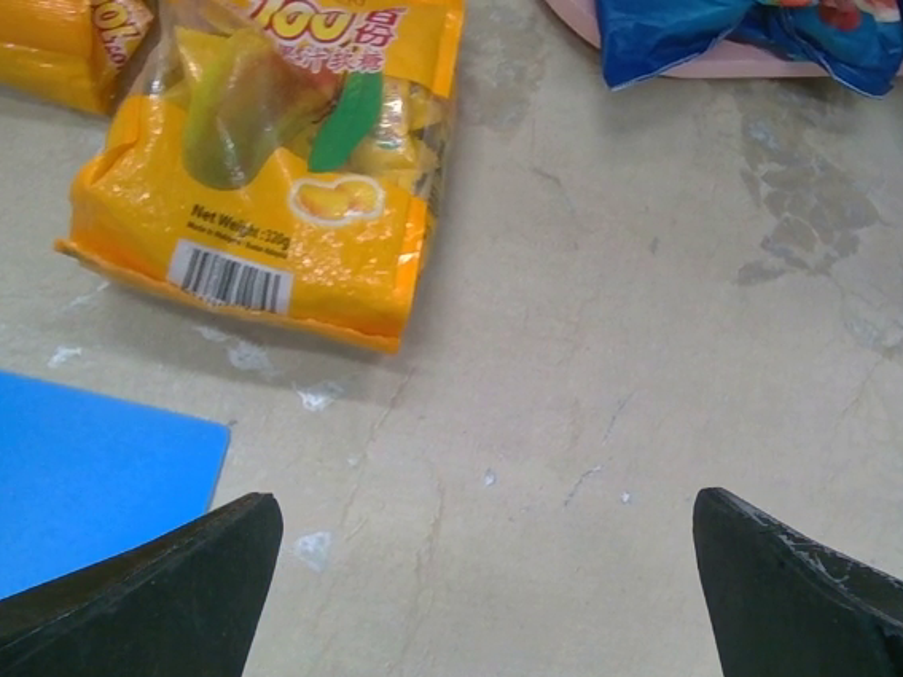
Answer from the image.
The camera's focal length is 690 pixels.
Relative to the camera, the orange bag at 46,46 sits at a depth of 0.272 m.
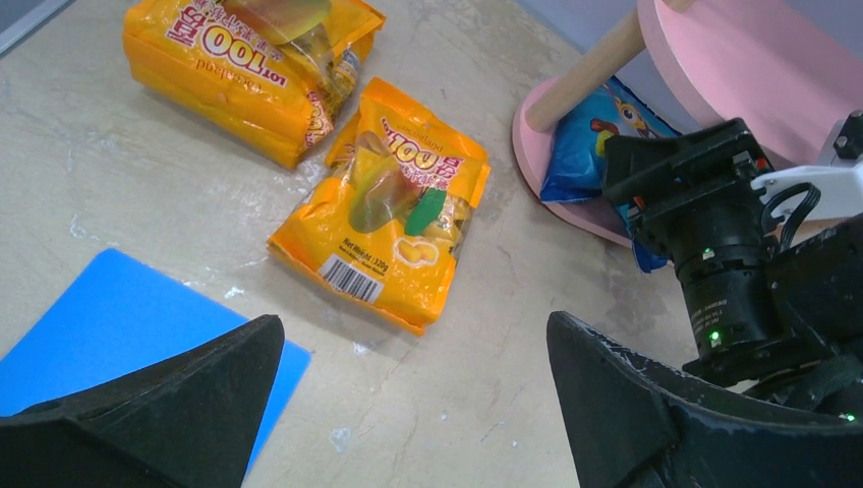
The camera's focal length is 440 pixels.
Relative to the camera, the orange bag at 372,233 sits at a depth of 0.310 m.
